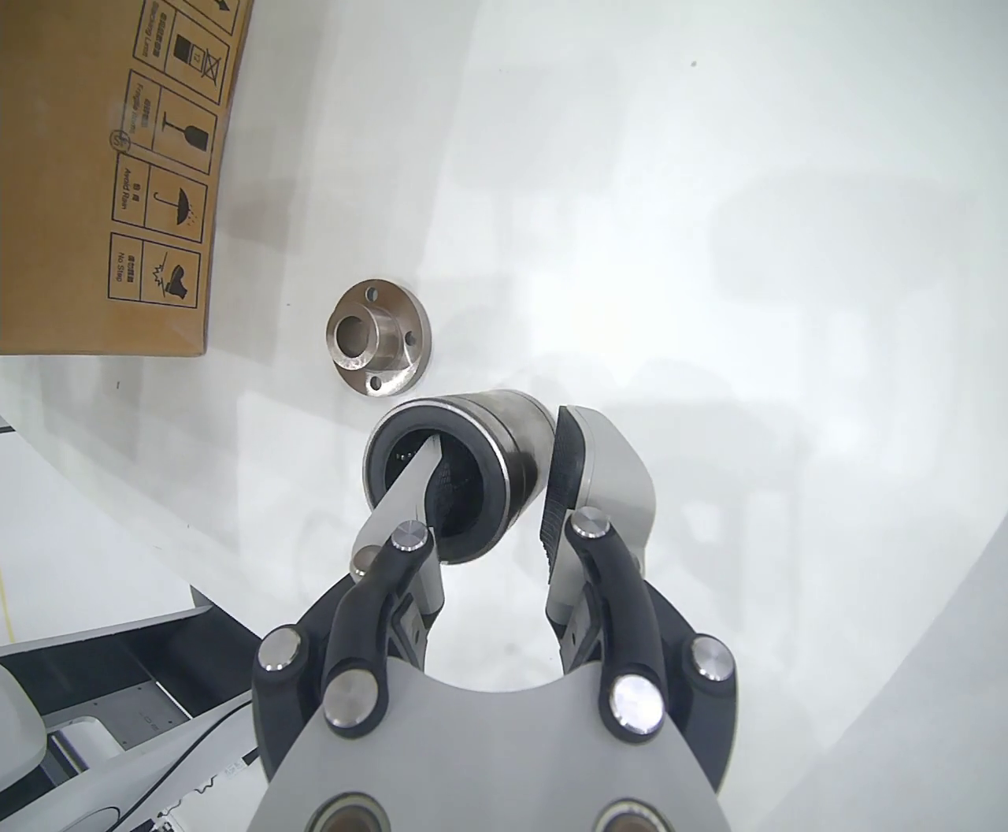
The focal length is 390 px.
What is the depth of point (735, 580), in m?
0.155
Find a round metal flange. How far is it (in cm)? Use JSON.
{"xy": [378, 339], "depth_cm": 16.9}
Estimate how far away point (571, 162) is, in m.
0.152
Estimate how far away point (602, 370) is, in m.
0.161
